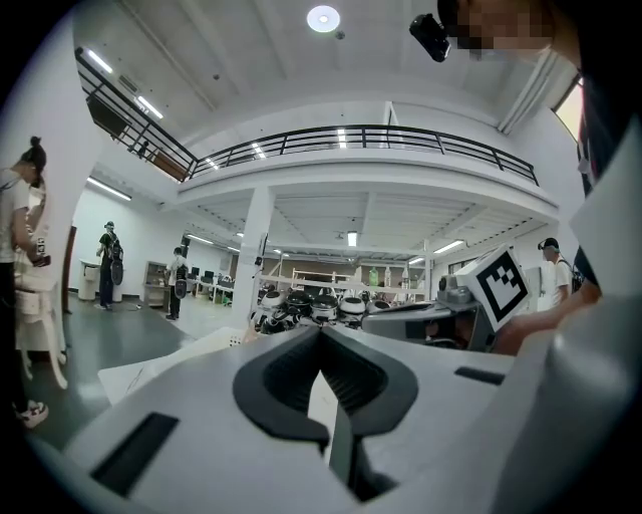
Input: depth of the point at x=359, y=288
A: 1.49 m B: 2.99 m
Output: A
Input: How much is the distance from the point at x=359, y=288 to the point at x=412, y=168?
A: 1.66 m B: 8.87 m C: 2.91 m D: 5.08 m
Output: A
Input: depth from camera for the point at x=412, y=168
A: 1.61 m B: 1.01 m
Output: A
